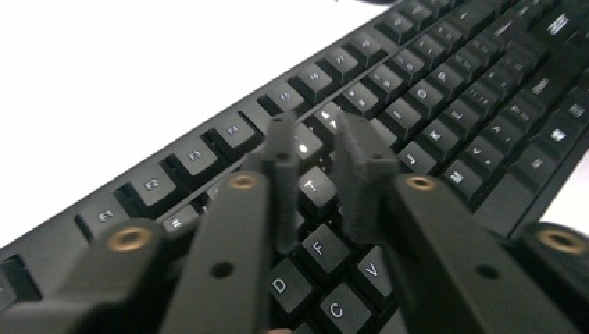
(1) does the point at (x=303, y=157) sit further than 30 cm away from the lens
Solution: No
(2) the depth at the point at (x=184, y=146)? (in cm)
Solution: 12.0
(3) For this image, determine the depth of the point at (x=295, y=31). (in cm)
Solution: 19.0
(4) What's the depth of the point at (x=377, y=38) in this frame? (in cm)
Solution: 16.4
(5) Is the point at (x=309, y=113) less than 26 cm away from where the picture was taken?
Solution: Yes
